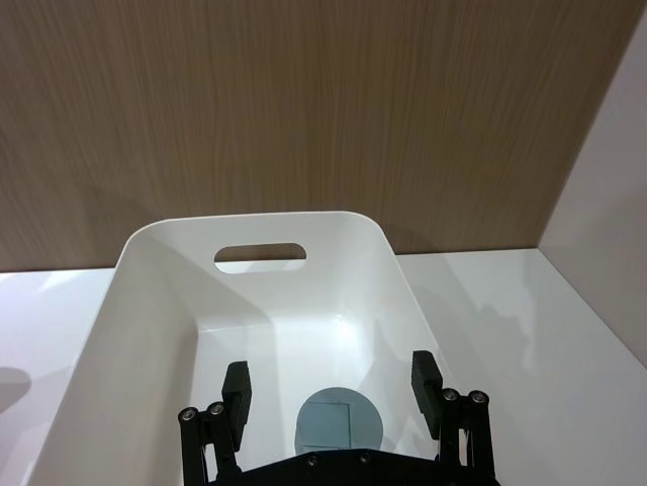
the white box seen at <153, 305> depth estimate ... 0.309 m
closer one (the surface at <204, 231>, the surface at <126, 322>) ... The surface at <126, 322>
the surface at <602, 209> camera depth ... 0.391 m
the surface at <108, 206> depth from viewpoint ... 0.398 m
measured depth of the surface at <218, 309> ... 0.362 m
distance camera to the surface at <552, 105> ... 0.374 m
